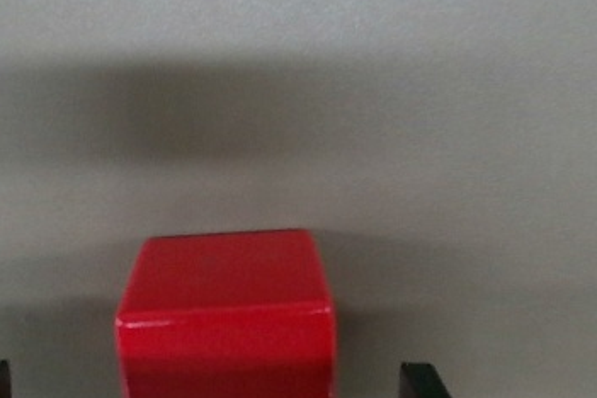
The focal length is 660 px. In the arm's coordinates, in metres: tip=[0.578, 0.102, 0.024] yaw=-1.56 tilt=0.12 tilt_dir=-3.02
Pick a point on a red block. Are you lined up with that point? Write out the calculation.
Red block: pixel (227, 315)
Spot straight below the gripper: (207, 377)
Gap right in the image ≈ 0.006 m
Gap up in the image ≈ 0.023 m
Image right, in the arm's axes = (cos(yaw), sin(yaw)) = (cos(-1.56), sin(-1.56)) = (0.011, -1.000)
Image up, in the arm's axes = (-sin(yaw), cos(yaw)) = (1.000, 0.011)
Move = gap right * image right + gap up * image up = 0.006 * (0.011, -1.000) + 0.023 * (1.000, 0.011) = (0.023, -0.006) m
New position = tip + move = (0.578, 0.102) + (0.023, -0.006) = (0.601, 0.096) m
Distance to move = sqrt(0.023^2 + (-0.006)^2) = 0.024 m
Lined up (within 0.02 m)? 0.024 >= 0.02, so no
